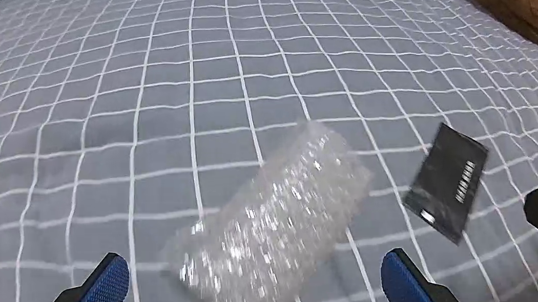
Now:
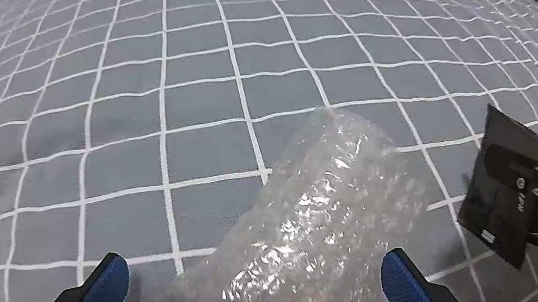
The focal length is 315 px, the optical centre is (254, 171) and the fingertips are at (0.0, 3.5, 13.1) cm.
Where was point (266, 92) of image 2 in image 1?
[266, 110]
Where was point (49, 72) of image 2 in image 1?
[98, 85]
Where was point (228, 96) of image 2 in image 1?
[239, 112]
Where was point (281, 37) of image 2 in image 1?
[279, 70]
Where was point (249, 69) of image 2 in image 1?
[255, 93]
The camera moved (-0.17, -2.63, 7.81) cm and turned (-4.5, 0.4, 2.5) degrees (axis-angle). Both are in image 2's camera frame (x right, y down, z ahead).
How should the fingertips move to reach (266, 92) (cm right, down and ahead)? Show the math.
Same point in image 1: (266, 110)
Lens distortion: small
Without the rotation = (266, 110) rotated by (4.5, -0.4, -2.5) degrees = (261, 83)
Parallax in y = 83 - 92 = -9 px, too small to triangulate
Depth ≈ 20.2 cm
Right of the camera = (x - centre x) · depth / focal length = (266 - 254) · 20.2 / 315 = 0.8 cm
Down from the camera = (y - centre y) · depth / focal length = (92 - 171) · 20.2 / 315 = -5.1 cm
Offset = (right, down, depth) - fingertips = (0.8, -5.1, 20.2) - (0.0, 3.5, 13.1) = (0.8, -8.6, 7.1) cm
If I closed now, would that point be between the fingertips? no
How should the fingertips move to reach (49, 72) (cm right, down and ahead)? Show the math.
Same point in image 1: (98, 85)
Lens distortion: too large to triangulate
Depth ≈ 22.8 cm
Right of the camera ≈ -18.2 cm
Down from the camera ≈ -8.8 cm
Offset = (right, down, depth) - fingertips = (-18.2, -8.8, 22.8) - (0.0, 3.5, 13.1) = (-18.2, -12.3, 9.7) cm
If I closed now, would that point be between the fingertips? no
